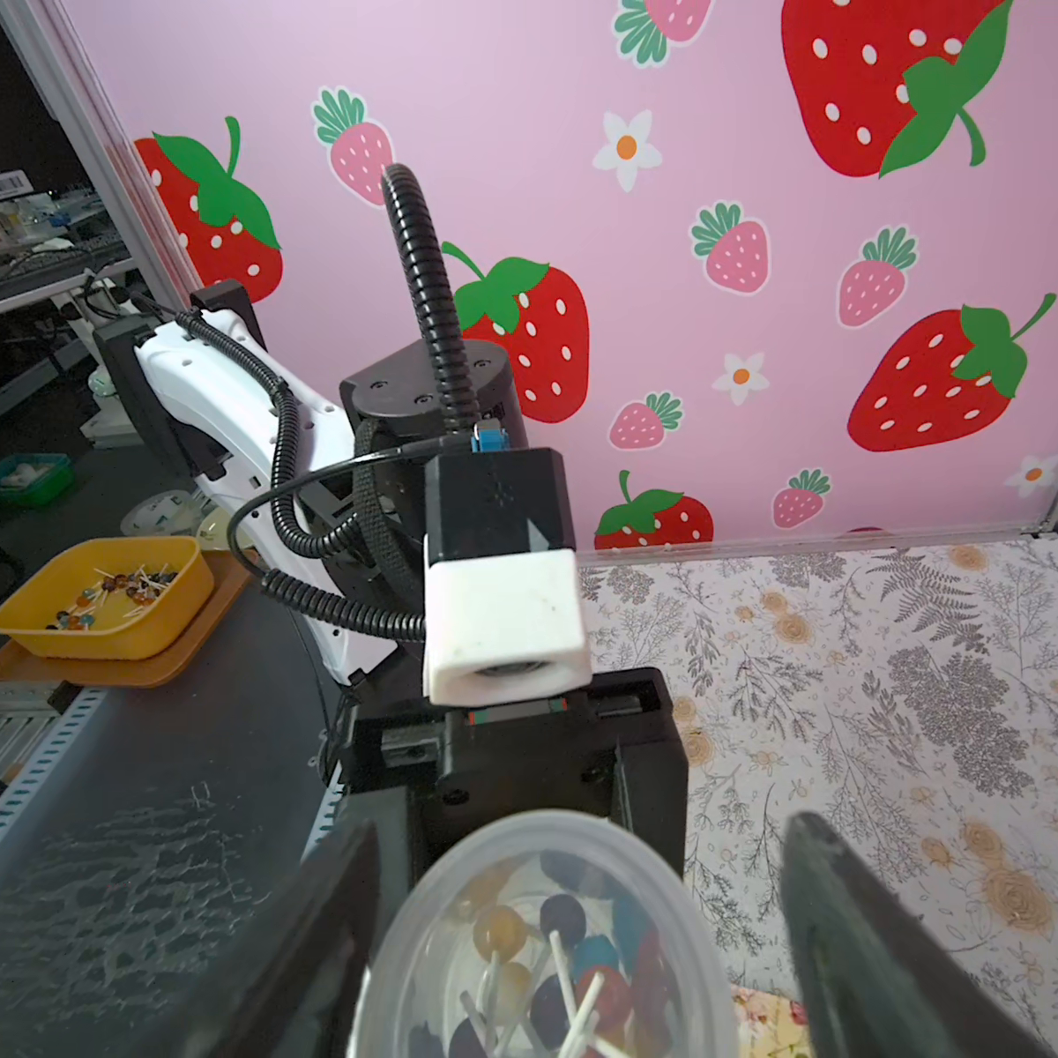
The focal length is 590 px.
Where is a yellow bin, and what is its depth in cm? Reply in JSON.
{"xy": [133, 629], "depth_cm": 71.4}
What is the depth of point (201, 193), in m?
0.608
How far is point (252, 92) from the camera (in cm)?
55.1
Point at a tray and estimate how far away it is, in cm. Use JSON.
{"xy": [15, 663], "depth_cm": 77.0}
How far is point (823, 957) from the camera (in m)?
0.081
